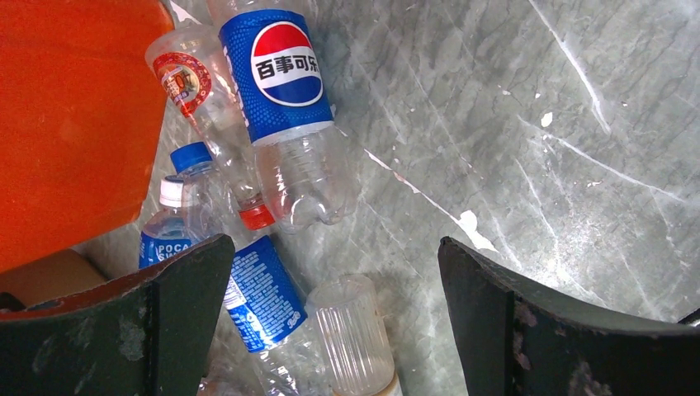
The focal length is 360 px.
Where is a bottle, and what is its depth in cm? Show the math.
Pixel: (307, 183)
Opposite edges: (246, 118), (325, 97)
Size in the image = sqrt((325 - 246)^2 + (118 - 97)^2) = 82 px
Physical size ≈ 5.3 cm
Distance = focal length * physical size / size in the image = 360 * 5.3 / 82 = 23.3 cm
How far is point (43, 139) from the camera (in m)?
0.253
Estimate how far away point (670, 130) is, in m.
0.189
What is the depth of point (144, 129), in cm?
32.5
